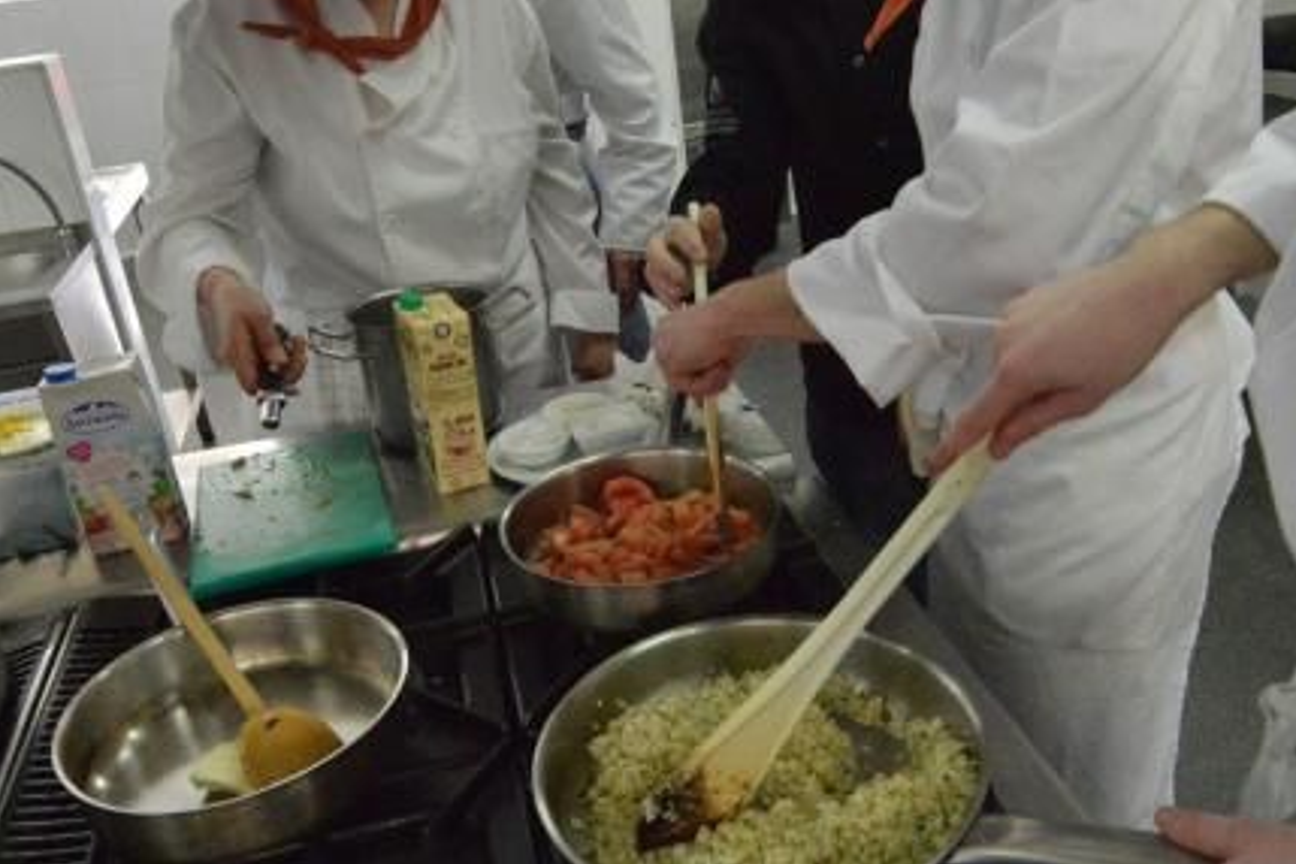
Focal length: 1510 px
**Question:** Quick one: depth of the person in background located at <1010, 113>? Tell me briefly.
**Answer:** Maybe 1.292 m.

